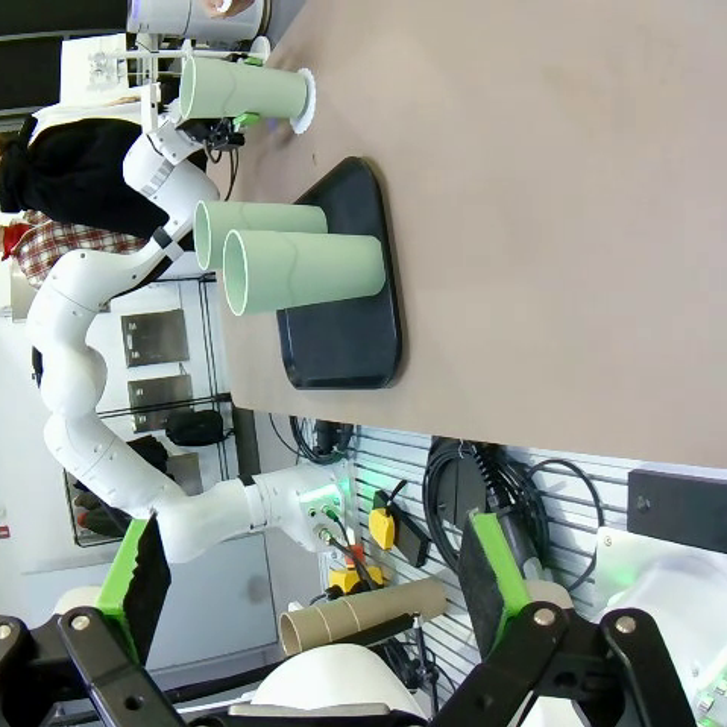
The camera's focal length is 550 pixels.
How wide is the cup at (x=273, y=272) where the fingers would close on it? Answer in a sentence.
To grasp the cup at (x=273, y=272), the gripper must open about 7.0 centimeters.
